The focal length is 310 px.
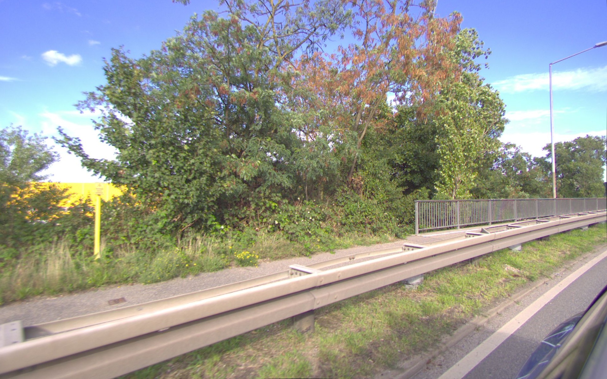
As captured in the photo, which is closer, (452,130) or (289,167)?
(289,167)

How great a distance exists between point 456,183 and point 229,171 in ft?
33.7

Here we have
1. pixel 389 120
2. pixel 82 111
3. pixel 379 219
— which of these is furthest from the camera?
pixel 389 120

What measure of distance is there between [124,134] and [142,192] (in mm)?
1126

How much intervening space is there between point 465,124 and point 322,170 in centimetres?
658

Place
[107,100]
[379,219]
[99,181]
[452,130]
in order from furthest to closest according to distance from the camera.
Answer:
1. [452,130]
2. [379,219]
3. [107,100]
4. [99,181]

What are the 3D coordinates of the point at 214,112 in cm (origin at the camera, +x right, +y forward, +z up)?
(-205, 762, 171)

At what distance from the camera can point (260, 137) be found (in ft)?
27.6

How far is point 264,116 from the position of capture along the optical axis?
7194 mm

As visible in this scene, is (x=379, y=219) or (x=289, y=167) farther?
(x=379, y=219)

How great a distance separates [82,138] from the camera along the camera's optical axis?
18.7 ft

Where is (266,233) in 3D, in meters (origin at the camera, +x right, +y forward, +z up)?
(-0.81, 7.76, -1.13)

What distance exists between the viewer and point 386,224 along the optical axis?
389 inches

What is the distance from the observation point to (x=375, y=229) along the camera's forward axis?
9.74m

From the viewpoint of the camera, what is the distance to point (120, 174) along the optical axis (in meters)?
5.95

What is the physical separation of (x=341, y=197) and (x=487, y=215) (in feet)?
21.5

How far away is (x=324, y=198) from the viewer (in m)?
10.0

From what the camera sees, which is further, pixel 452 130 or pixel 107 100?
pixel 452 130

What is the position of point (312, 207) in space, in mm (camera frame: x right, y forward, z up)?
(368, 8836, -587)

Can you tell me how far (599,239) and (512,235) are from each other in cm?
489

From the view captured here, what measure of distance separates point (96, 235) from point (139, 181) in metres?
1.25

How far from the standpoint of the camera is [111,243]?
543 centimetres

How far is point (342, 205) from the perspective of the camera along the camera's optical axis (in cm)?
1005
